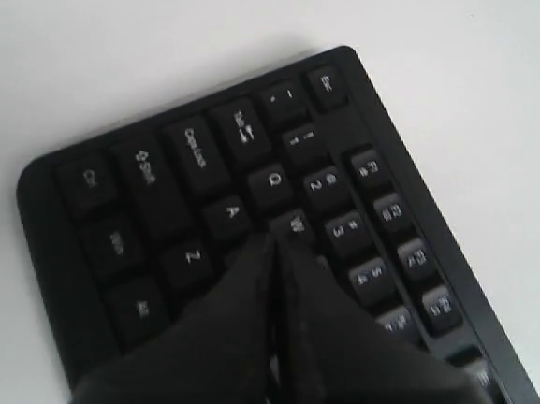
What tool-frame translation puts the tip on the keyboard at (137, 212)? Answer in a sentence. The hand-frame displacement from the fingertips to the keyboard is 47 millimetres left, 1 millimetre up and 45 millimetres forward.
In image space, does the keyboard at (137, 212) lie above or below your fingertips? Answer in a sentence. In the picture, the keyboard at (137, 212) is above the fingertips.
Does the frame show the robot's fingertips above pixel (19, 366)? Yes.
